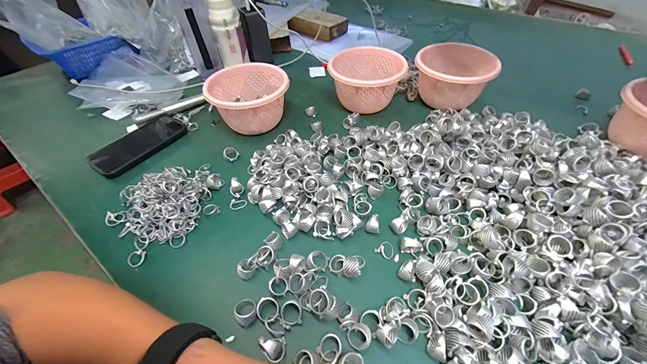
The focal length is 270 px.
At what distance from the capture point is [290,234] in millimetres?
365

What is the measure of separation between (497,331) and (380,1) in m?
1.134

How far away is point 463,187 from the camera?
1.287ft

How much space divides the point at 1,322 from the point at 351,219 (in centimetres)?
31.7

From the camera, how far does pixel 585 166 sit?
35.9 cm

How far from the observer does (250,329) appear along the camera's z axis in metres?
0.305

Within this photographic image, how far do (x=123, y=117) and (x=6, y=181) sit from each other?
120.8cm

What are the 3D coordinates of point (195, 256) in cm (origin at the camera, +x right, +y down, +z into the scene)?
(-17.0, 9.9, 36.3)

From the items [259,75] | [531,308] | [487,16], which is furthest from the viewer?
[487,16]

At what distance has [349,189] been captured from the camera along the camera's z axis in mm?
406

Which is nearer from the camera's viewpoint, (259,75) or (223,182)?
(223,182)

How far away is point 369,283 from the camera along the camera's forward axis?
1.079 ft

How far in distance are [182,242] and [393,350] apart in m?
0.294

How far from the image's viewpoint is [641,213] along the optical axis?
308 mm

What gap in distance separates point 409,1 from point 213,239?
1102 mm

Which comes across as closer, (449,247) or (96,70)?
(449,247)

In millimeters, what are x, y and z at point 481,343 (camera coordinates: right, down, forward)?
(154, 157, 265)

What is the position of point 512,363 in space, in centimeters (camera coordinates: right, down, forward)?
(17.5, 16.7, 25.1)

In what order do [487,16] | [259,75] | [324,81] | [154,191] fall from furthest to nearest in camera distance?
1. [487,16]
2. [324,81]
3. [259,75]
4. [154,191]

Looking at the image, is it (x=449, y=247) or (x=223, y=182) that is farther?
(x=223, y=182)

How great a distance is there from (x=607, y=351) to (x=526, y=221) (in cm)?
14.1

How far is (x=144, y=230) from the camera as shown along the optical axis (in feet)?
1.237

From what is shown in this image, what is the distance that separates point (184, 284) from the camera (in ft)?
1.115
